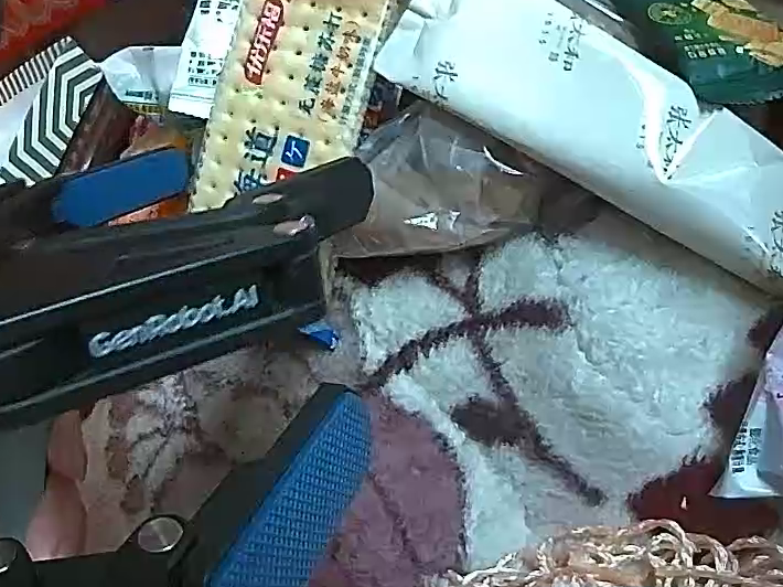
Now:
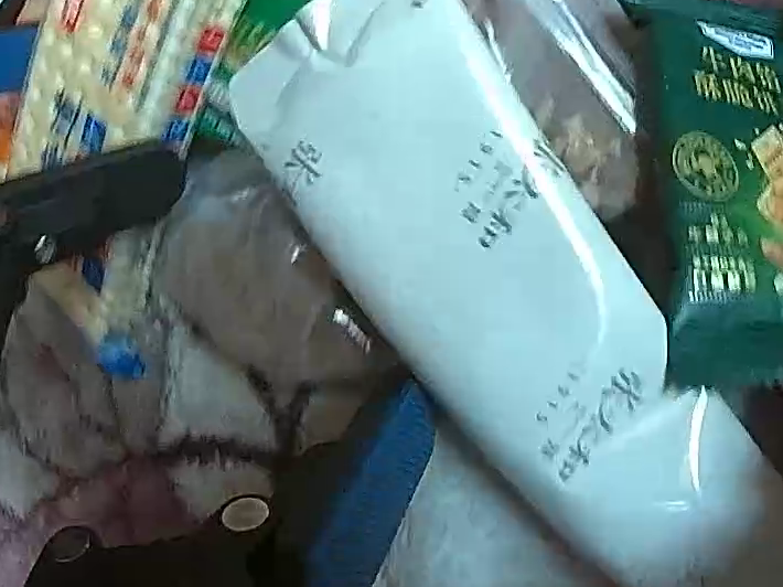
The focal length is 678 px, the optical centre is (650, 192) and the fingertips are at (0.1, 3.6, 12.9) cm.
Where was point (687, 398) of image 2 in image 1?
[718, 113]
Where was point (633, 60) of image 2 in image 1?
out of view
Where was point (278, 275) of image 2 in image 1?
[444, 161]
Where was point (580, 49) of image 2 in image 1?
out of view
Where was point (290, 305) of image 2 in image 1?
[459, 188]
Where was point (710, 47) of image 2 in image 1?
out of view
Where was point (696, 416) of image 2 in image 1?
[730, 121]
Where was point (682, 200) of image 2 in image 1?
[663, 29]
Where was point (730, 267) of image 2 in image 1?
[707, 47]
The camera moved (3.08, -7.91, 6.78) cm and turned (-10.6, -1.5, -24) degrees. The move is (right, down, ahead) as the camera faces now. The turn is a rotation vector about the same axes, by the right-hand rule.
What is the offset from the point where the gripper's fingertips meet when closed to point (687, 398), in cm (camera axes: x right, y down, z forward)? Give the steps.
Same point in image 1: (718, 113)
Lens distortion: small
With the camera's turn undone = (718, 113) rotated by (10.6, 1.5, 24) degrees = (792, 25)
Shift in y = 25 − 398 = -373 px
Pixels from centre = 25 − 192 = -167 px
Depth = (focal length × move down − pixels from centre × move ahead) ÷ shift = (678 × (-7.91) − (-167) × 6.78) ÷ (-373) = (-5362.98 − (-1132.26)) ÷ (-373) = -4230.72 ÷ (-373) = 11.3 cm
Right of the camera ≈ 0.6 cm
Down from the camera ≈ 3.6 cm
Offset = (right, down, depth) − fingertips = (0.6, 3.6, 11.3) − (0.1, 3.6, 12.9) = (0.5, 0.0, -1.6) cm
Would closing now pinch that exact spot? yes
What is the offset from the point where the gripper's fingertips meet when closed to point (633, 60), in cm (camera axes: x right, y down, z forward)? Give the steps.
Same point in image 1: out of view, so can't triangulate
Depth ≈ 14.5 cm
Right of the camera = (x − centre x) × depth ÷ focal length = (633 − 650) × 14.5 ÷ 678 = -0.4 cm
Down from the camera = (y − centre y) × depth ÷ focal length = (60 − 192) × 14.5 ÷ 678 = -2.8 cm
Offset = (right, down, depth) − fingertips = (-0.4, -2.8, 14.5) − (0.1, 3.6, 12.9) = (-0.5, -6.4, 1.6) cm
Would closing now pinch that exact spot? no
